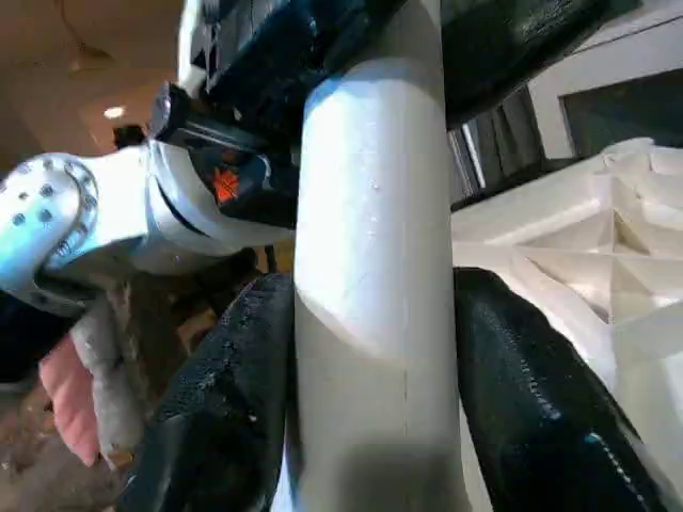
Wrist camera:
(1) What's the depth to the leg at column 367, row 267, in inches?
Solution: About 4 inches
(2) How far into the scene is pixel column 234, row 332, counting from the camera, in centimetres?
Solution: About 8 centimetres
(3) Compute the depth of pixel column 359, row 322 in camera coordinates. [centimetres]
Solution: About 9 centimetres
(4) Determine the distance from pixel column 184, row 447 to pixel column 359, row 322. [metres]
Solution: About 0.04 metres
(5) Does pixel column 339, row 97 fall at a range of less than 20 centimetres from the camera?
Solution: Yes
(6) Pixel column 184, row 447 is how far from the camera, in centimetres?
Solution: About 6 centimetres
